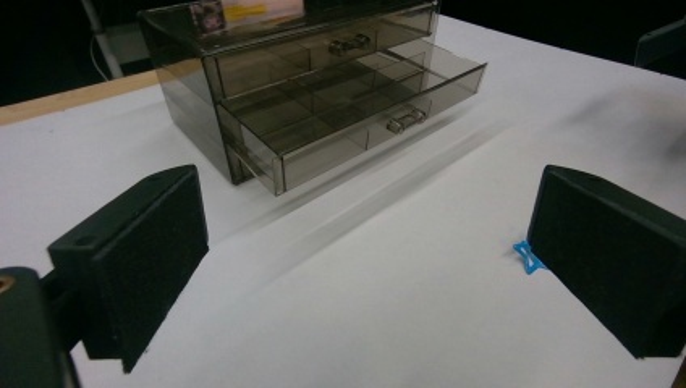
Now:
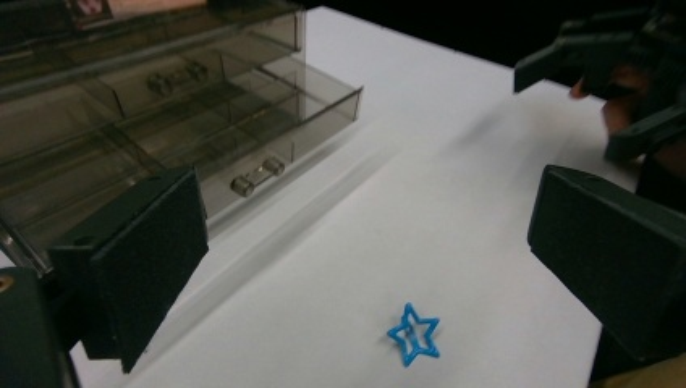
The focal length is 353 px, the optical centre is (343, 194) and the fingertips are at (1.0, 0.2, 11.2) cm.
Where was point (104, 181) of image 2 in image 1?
[287, 120]
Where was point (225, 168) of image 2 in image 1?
[381, 113]
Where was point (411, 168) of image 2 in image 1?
[524, 138]
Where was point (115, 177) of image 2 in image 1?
[294, 118]
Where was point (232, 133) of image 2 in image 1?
[374, 97]
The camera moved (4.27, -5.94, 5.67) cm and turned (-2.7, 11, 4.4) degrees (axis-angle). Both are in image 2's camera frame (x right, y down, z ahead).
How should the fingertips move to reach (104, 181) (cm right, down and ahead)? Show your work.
In image 1: (287, 120)
Lens distortion: small
Without the rotation = (287, 120) rotated by (2.7, -11, -4.4) degrees = (207, 106)
Disparity in x = 207 - 104 = 103 px
Pixels from centre = 207 - 343 = -136 px
Depth = (focal length * move right - pixels from centre * move ahead) / disparity = (353 * 4.27 - (-136) * 5.67) / 103 = (1507.31 - (-771.12)) / 103 = 2278.43 / 103 = 22.1 cm
Right of the camera = (x - centre x) * depth / focal length = (104 - 343) * 22.1 / 353 = -15.0 cm
Down from the camera = (y - centre y) * depth / focal length = (181 - 194) * 22.1 / 353 = -0.8 cm
Offset = (right, down, depth) - fingertips = (-15.0, -0.8, 22.1) - (1.0, 0.2, 11.2) = (-16.0, -1.0, 10.9) cm
Would closing now pinch that exact spot? no
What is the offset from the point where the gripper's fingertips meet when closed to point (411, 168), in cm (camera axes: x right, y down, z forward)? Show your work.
In image 1: (524, 138)
Lens distortion: small
Without the rotation = (524, 138) rotated by (2.7, -11, -4.4) degrees = (441, 115)
Disparity in y = 115 - 168 = -53 px
Pixels from centre = 115 - 194 = -79 px
Depth = (focal length * move down - pixels from centre * move ahead) / disparity = (353 * (-5.94) - (-79) * 5.67) / (-53) = (-2096.82 - (-447.93)) / (-53) = -1648.89 / (-53) = 31.1 cm
Right of the camera = (x - centre x) * depth / focal length = (411 - 343) * 31.1 / 353 = 6.0 cm
Down from the camera = (y - centre y) * depth / focal length = (168 - 194) * 31.1 / 353 = -2.3 cm
Offset = (right, down, depth) - fingertips = (6.0, -2.3, 31.1) - (1.0, 0.2, 11.2) = (5.0, -2.5, 19.9) cm
Would closing now pinch that exact spot? no
